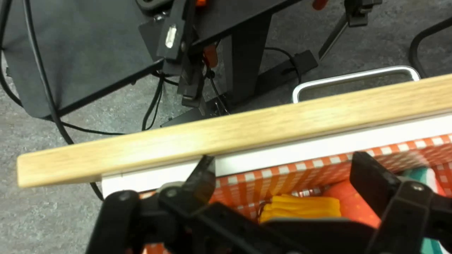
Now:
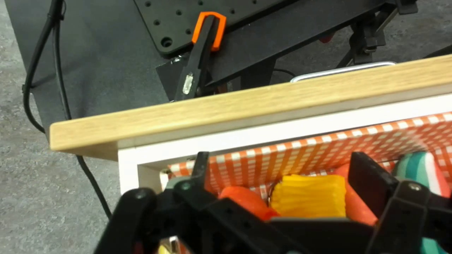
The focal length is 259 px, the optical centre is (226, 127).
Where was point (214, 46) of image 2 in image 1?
[200, 0]
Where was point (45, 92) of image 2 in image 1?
[17, 54]
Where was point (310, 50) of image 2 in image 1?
[304, 29]
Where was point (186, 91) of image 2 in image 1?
[169, 44]
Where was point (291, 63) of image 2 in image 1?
[284, 42]
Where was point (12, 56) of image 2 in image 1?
out of view
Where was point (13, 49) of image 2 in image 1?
out of view
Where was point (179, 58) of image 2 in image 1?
[163, 15]
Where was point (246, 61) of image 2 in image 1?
[235, 18]
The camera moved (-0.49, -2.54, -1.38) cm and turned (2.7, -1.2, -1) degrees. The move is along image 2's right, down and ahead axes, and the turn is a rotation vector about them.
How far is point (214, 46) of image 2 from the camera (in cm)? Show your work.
Same point in image 1: (200, 0)
Lens distortion: small
With the camera's turn undone = (200, 0) rotated by (-2.7, 1.2, 1) degrees = (208, 15)
Parallax in y = 15 - 46 = -31 px
Pixels from centre = 15 - 127 = -112 px
Depth = (focal length * move down - pixels from centre * move ahead) / parallax = (259 * (-2.54) - (-112) * (-1.38)) / (-31) = (-657.86 - 154.56) / (-31) = -812.42 / (-31) = 26.2 cm
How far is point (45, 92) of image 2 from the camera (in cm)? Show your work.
Same point in image 1: (17, 54)
Lens distortion: small
With the camera's turn undone = (17, 54) rotated by (-2.7, 1.2, 1) degrees = (29, 65)
Parallax in y = 65 - 92 = -27 px
Pixels from centre = 65 - 127 = -62 px
Depth = (focal length * move down - pixels from centre * move ahead) / parallax = (259 * (-2.54) - (-62) * (-1.38)) / (-27) = (-657.86 - 85.56) / (-27) = -743.42 / (-27) = 27.5 cm
